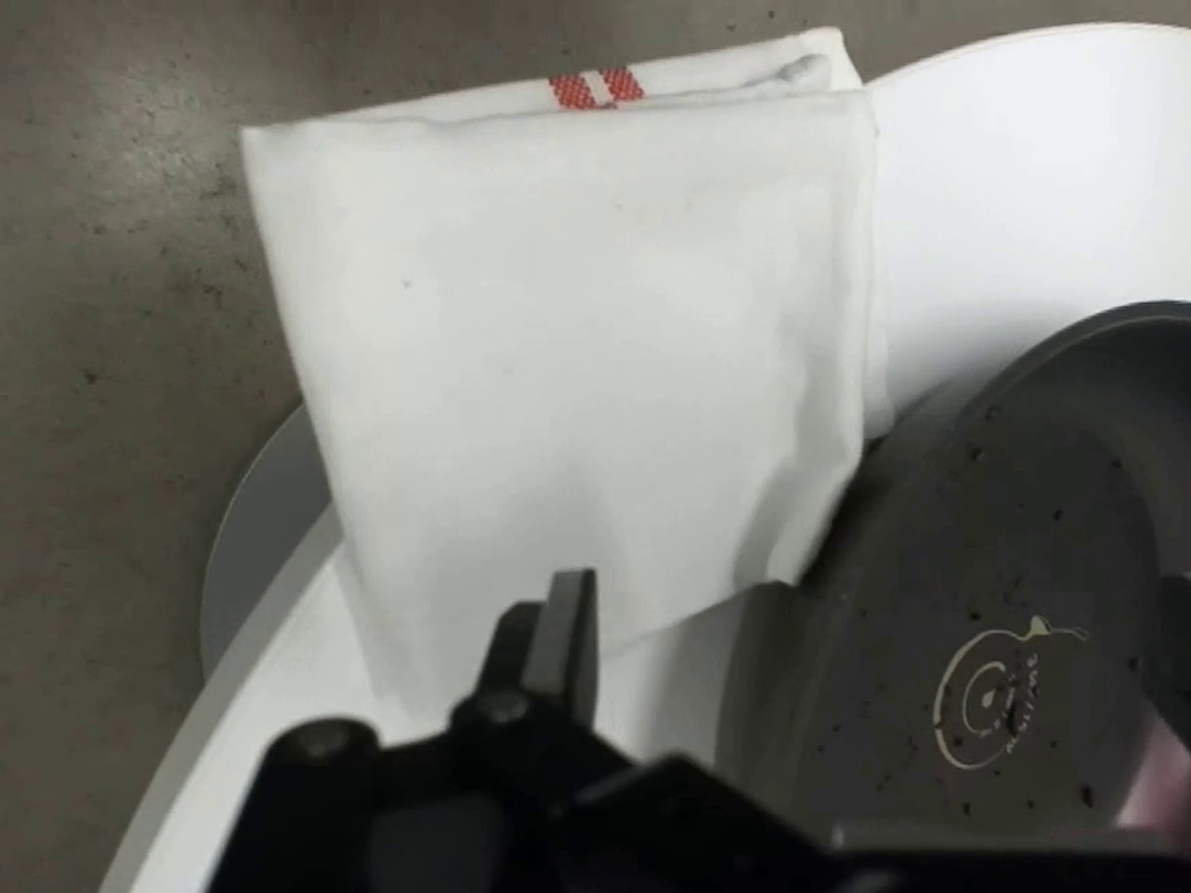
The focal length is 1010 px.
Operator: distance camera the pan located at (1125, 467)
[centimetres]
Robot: 40.7 centimetres.
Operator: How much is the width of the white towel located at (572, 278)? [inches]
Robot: 5.9 inches.
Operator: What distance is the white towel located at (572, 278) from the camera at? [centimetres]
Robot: 24.6 centimetres.
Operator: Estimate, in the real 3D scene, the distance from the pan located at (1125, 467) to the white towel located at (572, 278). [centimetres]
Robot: 26.5 centimetres.
